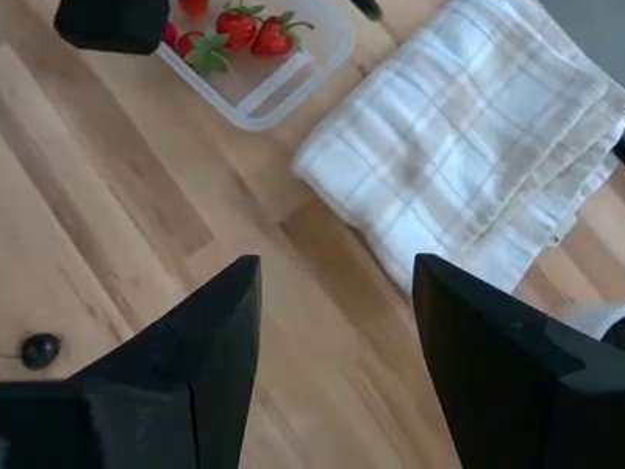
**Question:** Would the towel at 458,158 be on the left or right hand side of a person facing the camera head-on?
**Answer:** left

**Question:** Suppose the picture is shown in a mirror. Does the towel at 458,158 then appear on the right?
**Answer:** no

